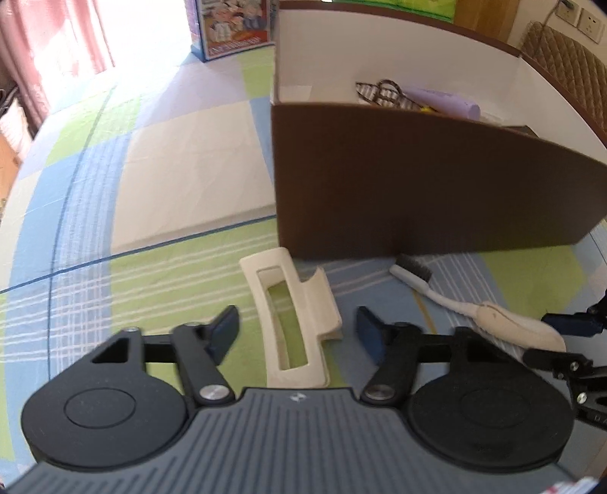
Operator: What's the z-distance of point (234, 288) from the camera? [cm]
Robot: 18.6 cm
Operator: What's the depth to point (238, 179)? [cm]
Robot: 23.7 cm
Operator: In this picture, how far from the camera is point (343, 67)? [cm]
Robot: 29.3 cm
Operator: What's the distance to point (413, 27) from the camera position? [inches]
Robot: 9.4 in
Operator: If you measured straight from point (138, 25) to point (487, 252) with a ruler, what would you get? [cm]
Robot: 146.7 cm
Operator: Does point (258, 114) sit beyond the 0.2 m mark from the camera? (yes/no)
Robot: Yes
